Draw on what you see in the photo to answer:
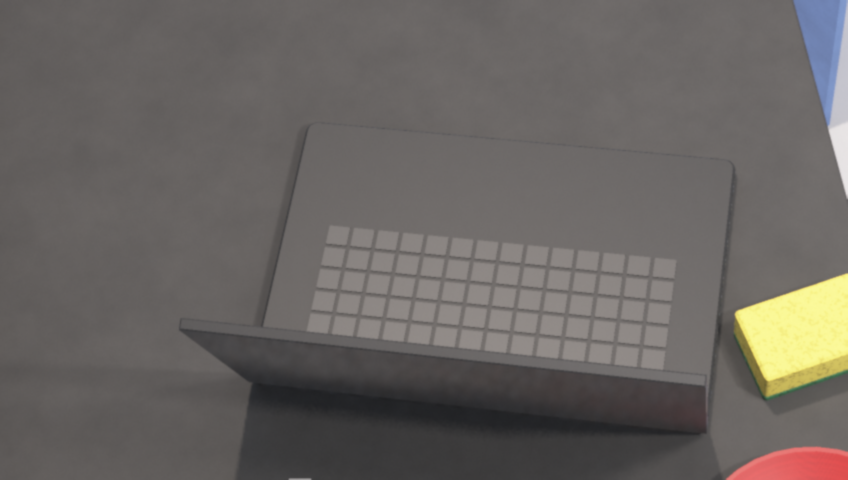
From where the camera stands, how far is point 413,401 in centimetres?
148.8

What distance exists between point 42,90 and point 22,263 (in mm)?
161

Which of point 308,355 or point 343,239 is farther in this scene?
point 343,239

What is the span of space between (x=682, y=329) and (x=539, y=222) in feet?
0.46

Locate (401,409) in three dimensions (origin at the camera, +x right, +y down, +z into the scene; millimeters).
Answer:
(-16, 123, 1491)

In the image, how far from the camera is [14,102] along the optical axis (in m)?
1.66

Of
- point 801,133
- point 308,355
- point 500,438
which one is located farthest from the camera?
point 801,133

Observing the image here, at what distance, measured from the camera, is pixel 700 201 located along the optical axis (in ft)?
5.05

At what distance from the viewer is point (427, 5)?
65.75 inches

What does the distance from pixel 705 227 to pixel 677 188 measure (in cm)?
4.0

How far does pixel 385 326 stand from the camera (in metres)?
1.51

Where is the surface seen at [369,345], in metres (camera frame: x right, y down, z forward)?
(-0.034, 0.066, 1.286)

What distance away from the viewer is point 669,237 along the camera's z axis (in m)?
1.53

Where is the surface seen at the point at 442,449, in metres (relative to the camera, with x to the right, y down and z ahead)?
(0.013, 0.150, 1.472)

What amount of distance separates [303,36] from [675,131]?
313mm

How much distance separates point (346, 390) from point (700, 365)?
255 millimetres

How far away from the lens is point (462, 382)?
4.480 feet

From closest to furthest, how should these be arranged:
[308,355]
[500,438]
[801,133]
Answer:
[308,355]
[500,438]
[801,133]

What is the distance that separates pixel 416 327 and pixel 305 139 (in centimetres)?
19.1

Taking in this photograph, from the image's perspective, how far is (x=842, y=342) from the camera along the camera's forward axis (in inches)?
56.90

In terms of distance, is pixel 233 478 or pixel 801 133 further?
pixel 801 133

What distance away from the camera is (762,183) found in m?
1.56
